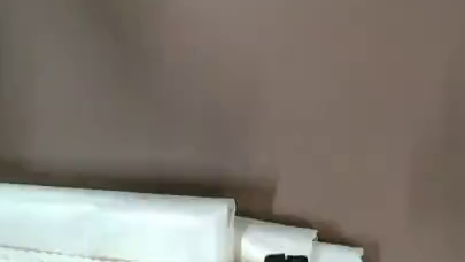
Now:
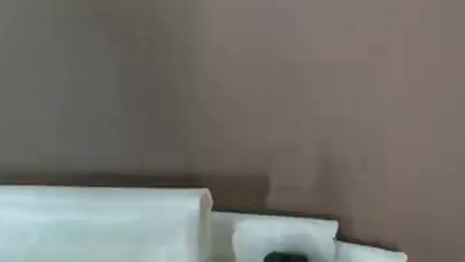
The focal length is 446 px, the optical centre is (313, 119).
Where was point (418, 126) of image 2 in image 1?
[355, 156]
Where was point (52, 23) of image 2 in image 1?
[108, 84]
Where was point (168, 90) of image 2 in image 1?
[189, 131]
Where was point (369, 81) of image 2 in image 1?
[323, 125]
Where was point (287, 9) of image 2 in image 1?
[269, 76]
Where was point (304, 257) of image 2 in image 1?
on the gripper
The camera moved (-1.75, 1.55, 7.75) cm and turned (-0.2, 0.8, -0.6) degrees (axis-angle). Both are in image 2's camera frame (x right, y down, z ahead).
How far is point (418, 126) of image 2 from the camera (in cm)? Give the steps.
In image 1: (355, 156)
Lens distortion: small
With the camera's turn undone = (355, 156) rotated by (0.2, -0.8, 0.6) degrees = (348, 155)
Disparity in x = 348 - 418 = -70 px
Pixels from centre = 348 - 313 = 35 px
Depth = (focal length × move right - pixels from centre × move ahead) / disparity = (446 × (-1.75) - 35 × 7.75) / (-70) = (-780.5 - 271.25) / (-70) = -1051.75 / (-70) = 15.0 cm
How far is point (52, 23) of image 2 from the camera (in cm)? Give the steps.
In image 1: (108, 84)
Lens distortion: small
With the camera's turn undone = (108, 84) rotated by (0.2, -0.8, 0.6) degrees = (101, 80)
Disparity in y = 80 - 23 = 57 px
Pixels from centre = 80 - 119 = -39 px
Depth = (focal length × move down - pixels from centre × move ahead) / disparity = (446 × 1.55 - (-39) × 7.75) / 57 = (691.3 - (-302.25)) / 57 = 993.55 / 57 = 17.4 cm
